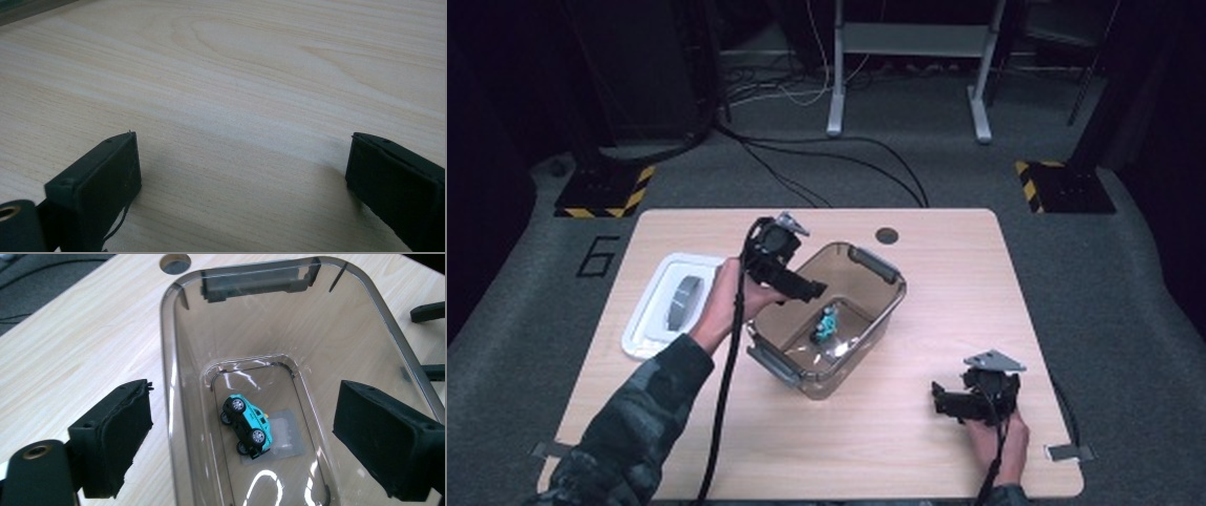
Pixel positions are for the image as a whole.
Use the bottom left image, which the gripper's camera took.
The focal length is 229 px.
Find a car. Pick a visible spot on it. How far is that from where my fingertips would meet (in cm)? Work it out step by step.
Where the fingertips would meet: pixel (241, 395), depth ≈ 11.4 cm
Car: pixel (250, 424), depth ≈ 22.2 cm
Ahead = object depth - fingertip depth = 22.2 - 11.4 = 10.8 cm
Right of the fingertips ≈ 1.7 cm
Down from the fingertips ≈ 3.6 cm
Straight-line distance = √(ahead² + right² + down²) = √(10.8² + 1.7² + 3.6²) = 11.5 cm
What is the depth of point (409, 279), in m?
0.349
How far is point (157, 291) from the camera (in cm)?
33.7
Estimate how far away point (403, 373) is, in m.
0.154
